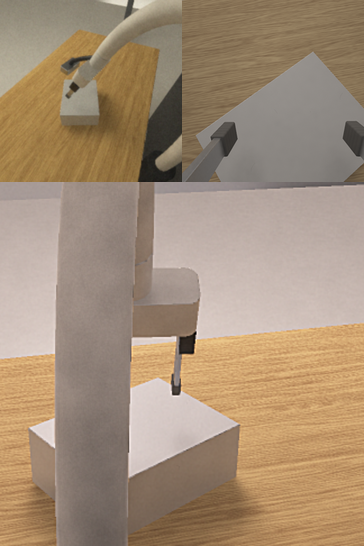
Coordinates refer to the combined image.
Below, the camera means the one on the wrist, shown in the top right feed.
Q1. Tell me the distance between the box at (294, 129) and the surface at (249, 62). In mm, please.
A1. approximately 168 millimeters

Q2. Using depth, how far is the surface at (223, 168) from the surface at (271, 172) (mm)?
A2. approximately 57 millimeters

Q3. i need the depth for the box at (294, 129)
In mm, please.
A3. approximately 119 millimeters

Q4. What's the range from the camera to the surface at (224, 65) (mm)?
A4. approximately 225 millimeters

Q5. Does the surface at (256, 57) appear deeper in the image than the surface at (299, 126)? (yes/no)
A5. yes

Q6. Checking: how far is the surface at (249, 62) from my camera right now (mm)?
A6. approximately 221 millimeters

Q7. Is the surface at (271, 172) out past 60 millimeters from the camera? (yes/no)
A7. yes

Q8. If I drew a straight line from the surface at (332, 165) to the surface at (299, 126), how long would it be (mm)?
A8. approximately 56 millimeters

